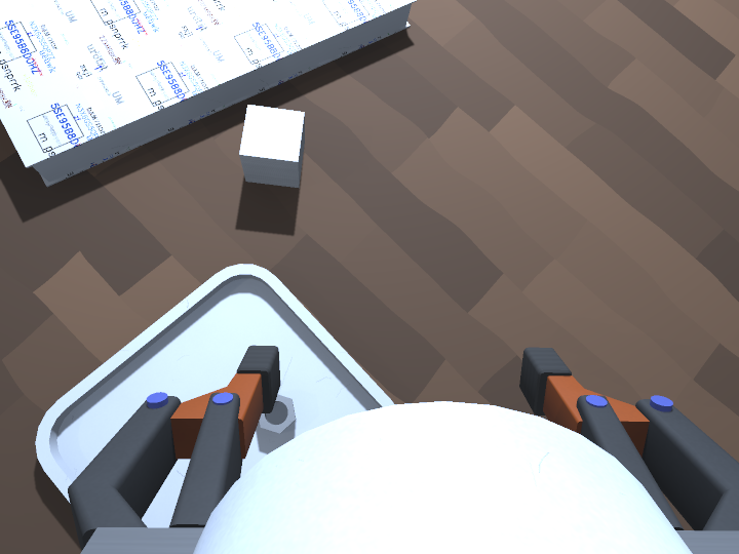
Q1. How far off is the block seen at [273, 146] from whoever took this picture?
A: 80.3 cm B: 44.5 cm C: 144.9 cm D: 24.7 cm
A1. D

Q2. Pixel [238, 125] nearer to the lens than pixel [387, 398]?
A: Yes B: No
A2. B

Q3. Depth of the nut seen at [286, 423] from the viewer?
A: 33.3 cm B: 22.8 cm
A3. B

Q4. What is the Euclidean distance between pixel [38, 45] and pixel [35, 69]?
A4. 1.4 cm

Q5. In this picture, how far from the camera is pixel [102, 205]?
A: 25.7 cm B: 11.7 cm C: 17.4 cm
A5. A

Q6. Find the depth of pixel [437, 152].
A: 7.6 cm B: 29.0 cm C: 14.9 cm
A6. B

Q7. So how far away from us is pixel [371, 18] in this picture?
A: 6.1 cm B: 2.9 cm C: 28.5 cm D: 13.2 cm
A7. C

